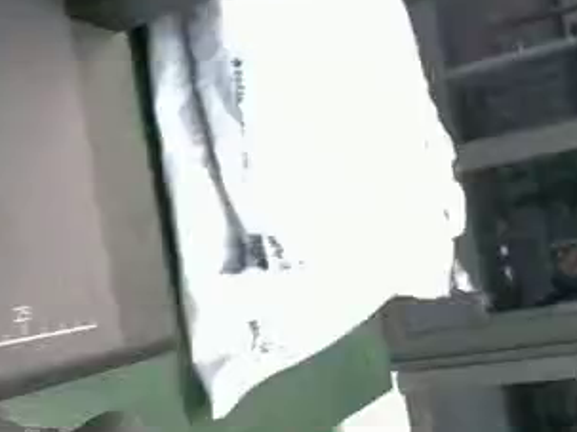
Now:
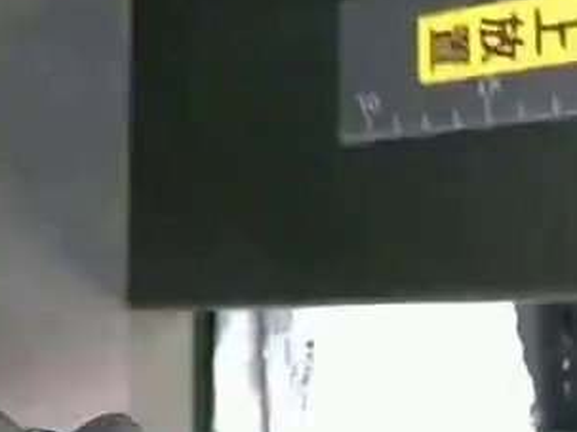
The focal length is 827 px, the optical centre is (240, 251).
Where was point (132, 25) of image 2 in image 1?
out of view
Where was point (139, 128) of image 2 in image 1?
out of view
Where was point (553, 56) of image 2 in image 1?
out of view
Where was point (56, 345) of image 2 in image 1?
[9, 32]
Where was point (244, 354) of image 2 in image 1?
[181, 91]
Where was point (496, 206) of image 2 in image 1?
out of view
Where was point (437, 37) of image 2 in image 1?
out of view
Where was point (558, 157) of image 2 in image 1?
out of view
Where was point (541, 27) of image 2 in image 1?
out of view
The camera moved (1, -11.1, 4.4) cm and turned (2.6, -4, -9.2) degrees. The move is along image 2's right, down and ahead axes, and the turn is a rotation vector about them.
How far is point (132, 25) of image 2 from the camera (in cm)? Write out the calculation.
In image 1: out of view, so can't triangulate
Depth by eye ≈ 31.4 cm
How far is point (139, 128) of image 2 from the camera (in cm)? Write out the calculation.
In image 1: out of view, so can't triangulate
Depth by eye ≈ 30.7 cm
